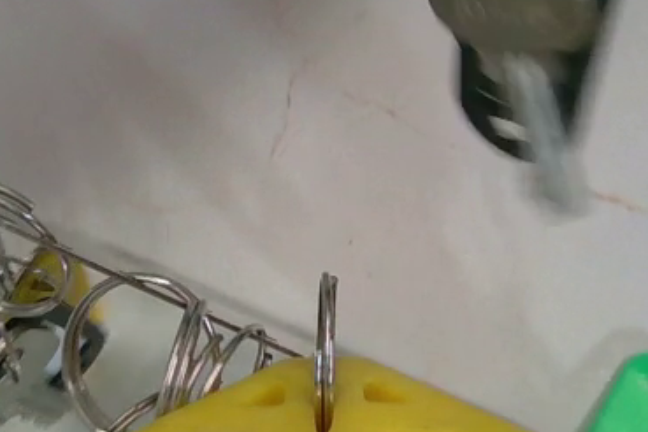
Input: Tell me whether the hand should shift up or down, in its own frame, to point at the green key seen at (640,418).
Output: down
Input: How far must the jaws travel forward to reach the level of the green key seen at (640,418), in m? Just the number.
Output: 0.060
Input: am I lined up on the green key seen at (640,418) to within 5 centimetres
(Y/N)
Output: N
